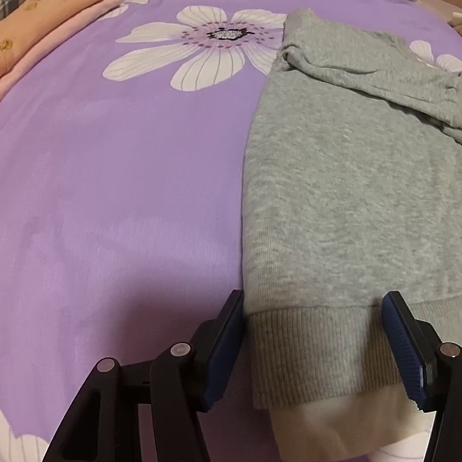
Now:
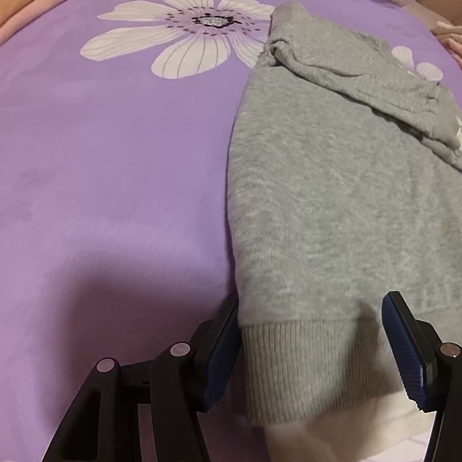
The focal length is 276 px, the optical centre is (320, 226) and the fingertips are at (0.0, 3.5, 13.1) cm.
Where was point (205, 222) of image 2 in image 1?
[220, 222]
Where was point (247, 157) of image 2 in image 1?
[259, 158]
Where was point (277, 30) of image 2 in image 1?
[288, 36]
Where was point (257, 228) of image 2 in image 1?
[263, 223]
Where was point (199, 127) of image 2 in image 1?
[216, 133]
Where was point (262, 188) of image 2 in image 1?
[271, 185]
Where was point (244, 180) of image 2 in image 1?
[256, 179]
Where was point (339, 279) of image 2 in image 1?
[354, 266]
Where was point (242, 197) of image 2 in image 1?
[253, 195]
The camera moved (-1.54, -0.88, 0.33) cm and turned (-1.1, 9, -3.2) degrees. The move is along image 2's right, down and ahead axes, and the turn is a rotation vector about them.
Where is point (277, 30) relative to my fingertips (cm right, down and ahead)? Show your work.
Same point in image 1: (288, 36)
Lens distortion: too large to triangulate
Depth ≈ 23.2 cm
Right of the camera ≈ -4.5 cm
Down from the camera ≈ -20.5 cm
From the fingertips = (right, down, depth) - fingertips = (-4.5, -20.5, 23.2) - (0.0, 3.5, 13.1) = (-4.5, -24.0, 10.1) cm
Is that point where the fingertips would close? no
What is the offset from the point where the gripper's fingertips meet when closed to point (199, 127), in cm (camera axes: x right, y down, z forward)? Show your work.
Same point in image 1: (216, 133)
Lens distortion: too large to triangulate
Depth ≈ 14.4 cm
Right of the camera ≈ -7.2 cm
Down from the camera ≈ -5.9 cm
From the fingertips = (right, down, depth) - fingertips = (-7.2, -5.9, 14.4) - (0.0, 3.5, 13.1) = (-7.2, -9.4, 1.3) cm
Is that point where the fingertips would close? no
